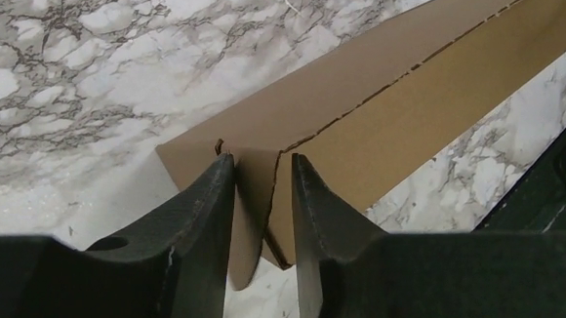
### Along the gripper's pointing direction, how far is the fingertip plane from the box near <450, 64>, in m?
0.075 m

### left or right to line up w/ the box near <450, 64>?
right

